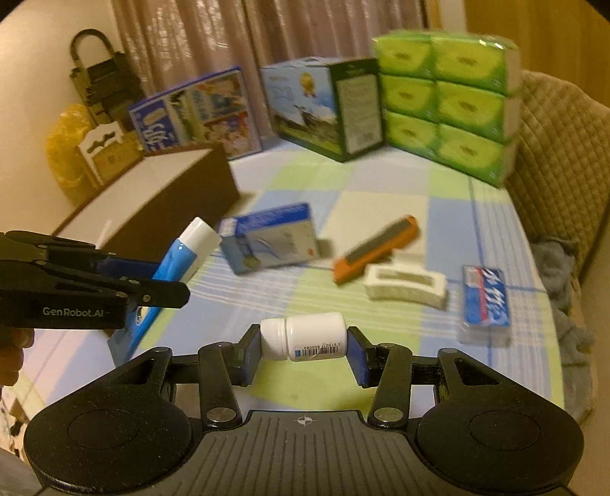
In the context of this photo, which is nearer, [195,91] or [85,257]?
[85,257]

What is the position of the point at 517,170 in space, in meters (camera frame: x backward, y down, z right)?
(-0.485, -0.210, 0.480)

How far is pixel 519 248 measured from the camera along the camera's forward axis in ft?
1.001

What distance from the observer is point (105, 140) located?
1.222 meters

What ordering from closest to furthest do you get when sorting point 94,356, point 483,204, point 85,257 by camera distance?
1. point 85,257
2. point 94,356
3. point 483,204

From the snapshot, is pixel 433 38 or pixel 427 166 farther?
pixel 427 166

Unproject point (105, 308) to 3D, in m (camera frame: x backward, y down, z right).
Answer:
(-0.122, 0.023, -0.104)

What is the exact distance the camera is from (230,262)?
36.0 centimetres

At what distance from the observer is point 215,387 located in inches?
2.72

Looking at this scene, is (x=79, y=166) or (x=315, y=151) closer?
(x=315, y=151)

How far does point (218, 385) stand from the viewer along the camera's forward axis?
70 mm

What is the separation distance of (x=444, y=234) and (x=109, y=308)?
37.6 centimetres

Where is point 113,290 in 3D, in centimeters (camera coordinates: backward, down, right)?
(-13.5, 1.5, -10.7)

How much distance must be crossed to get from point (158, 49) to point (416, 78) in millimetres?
1778

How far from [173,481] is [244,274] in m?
0.343

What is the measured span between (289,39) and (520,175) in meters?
1.243

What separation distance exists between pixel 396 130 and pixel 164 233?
0.472 metres

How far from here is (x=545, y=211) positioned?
1.670 feet

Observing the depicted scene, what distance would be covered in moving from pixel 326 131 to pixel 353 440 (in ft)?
1.827

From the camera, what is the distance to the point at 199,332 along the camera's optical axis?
0.317 meters

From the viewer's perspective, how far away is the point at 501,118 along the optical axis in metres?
0.313

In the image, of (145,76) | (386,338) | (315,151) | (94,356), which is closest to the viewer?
(386,338)

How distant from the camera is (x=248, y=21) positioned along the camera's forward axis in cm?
105.6
